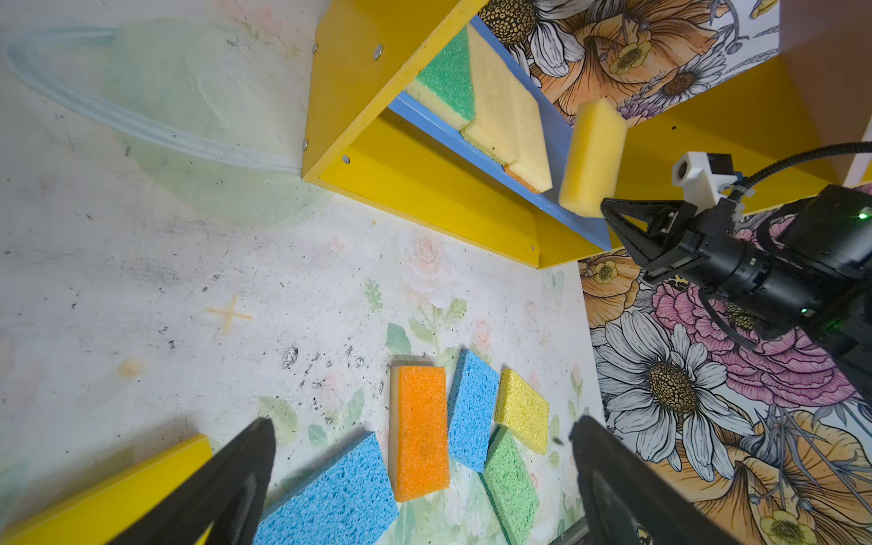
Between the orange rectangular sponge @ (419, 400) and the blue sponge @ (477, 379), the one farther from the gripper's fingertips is the blue sponge.
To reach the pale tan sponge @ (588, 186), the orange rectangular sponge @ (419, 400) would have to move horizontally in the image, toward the right.
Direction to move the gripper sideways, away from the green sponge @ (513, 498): left.
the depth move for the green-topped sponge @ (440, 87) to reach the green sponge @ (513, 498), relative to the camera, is farther
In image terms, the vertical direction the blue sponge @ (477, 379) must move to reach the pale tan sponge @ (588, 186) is up.
